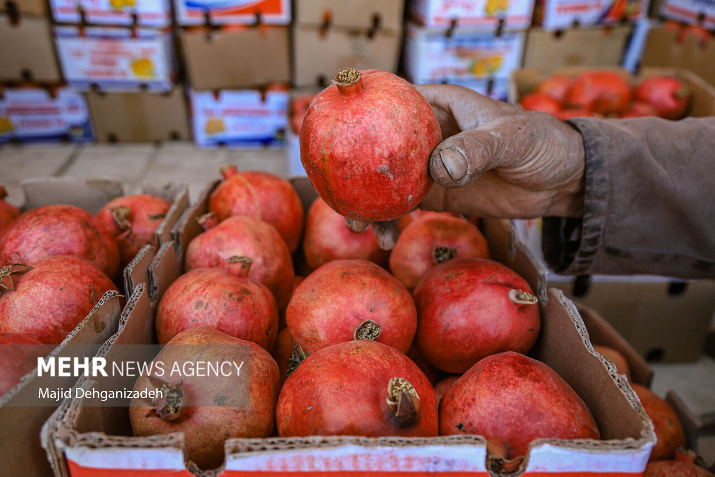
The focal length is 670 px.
Checking: how far is the pomegranate calyx located at (403, 401) from the point at (354, 284)? Answer: Around 135 millimetres.
What's the depth of the cardboard box located at (360, 454) in this frame? Answer: Maybe 386 millimetres.
Let me know the depth of the red pomegranate located at (357, 395). Answer: 420 millimetres.
What is the depth value of the point at (600, 246)? Answer: About 621 millimetres.
Which one is less deep in the scene, the pomegranate calyx located at (403, 401) or the point at (354, 284)? Answer: Looks like the pomegranate calyx located at (403, 401).
